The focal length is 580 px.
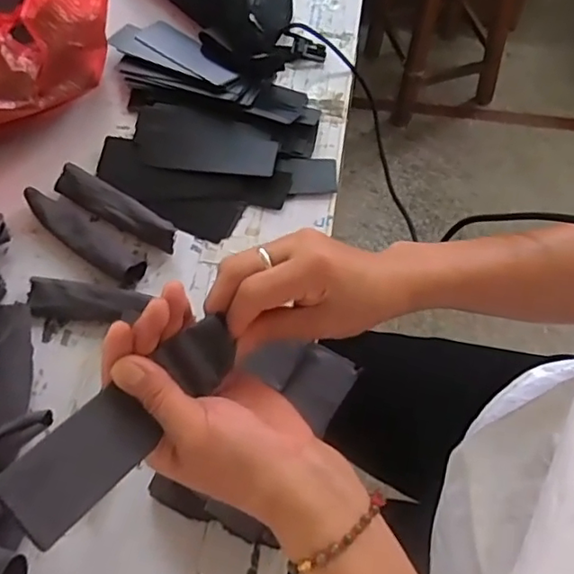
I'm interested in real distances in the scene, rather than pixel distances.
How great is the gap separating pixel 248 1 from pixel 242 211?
0.26 metres

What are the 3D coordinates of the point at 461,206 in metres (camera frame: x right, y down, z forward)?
(0.468, -0.218, 1.512)

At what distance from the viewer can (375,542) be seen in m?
0.34

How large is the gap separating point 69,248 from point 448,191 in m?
1.15

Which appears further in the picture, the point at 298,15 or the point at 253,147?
the point at 298,15

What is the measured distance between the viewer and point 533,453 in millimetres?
402

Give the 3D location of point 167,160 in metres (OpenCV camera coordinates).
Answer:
(-0.129, -0.140, 0.631)

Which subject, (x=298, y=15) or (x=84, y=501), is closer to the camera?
(x=84, y=501)

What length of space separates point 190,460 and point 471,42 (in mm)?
1722

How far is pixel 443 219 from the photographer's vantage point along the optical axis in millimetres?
1482

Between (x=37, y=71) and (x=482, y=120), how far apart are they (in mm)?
1304

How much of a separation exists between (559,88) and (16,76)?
5.025 feet

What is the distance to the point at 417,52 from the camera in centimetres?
170.9

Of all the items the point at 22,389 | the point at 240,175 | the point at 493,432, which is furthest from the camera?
the point at 240,175

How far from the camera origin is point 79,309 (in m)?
0.56

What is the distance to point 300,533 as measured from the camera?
1.079ft

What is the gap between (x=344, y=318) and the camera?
370 millimetres

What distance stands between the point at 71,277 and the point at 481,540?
1.428 ft

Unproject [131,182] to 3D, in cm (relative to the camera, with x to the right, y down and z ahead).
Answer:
(-16.4, -11.4, 62.1)

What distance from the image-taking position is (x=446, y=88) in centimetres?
153.0

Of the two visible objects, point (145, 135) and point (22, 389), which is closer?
point (22, 389)

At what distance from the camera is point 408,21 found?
155.8cm

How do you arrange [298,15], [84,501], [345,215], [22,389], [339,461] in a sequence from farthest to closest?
[345,215]
[298,15]
[22,389]
[339,461]
[84,501]
